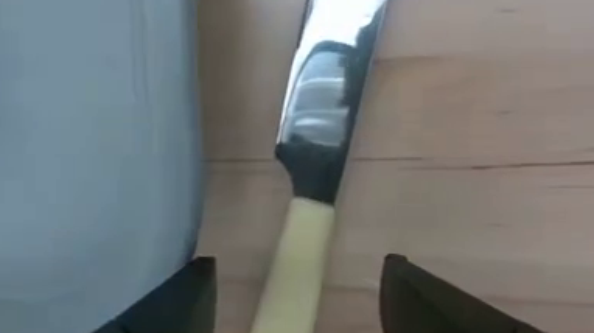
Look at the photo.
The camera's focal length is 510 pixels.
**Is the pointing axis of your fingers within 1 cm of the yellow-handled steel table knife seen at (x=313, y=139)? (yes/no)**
No

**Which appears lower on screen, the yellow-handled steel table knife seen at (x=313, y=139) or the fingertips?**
The fingertips

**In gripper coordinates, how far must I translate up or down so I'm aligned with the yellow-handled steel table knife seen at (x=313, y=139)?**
Up 2.6 cm

